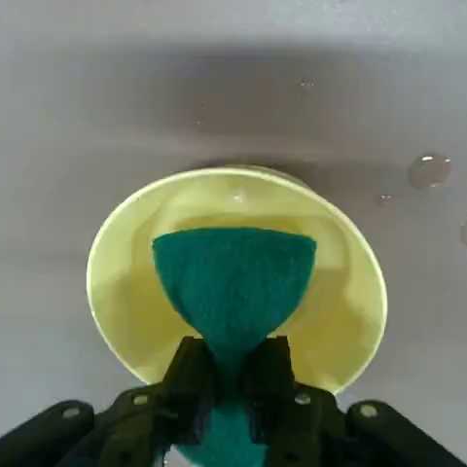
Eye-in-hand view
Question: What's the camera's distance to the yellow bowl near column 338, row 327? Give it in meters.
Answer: 0.169 m.

